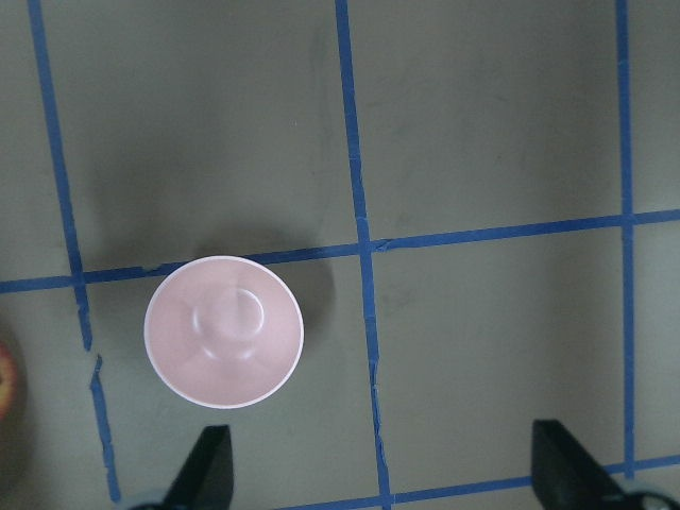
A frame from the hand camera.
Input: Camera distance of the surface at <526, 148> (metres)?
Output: About 0.428 metres.
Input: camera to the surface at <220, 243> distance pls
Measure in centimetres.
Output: About 42.5 centimetres.
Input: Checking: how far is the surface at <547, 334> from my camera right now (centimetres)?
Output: About 44.7 centimetres.
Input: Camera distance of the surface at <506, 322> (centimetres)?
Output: About 44.4 centimetres.
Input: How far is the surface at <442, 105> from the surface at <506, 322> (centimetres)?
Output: About 19.9 centimetres.
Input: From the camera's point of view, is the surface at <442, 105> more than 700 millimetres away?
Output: No.
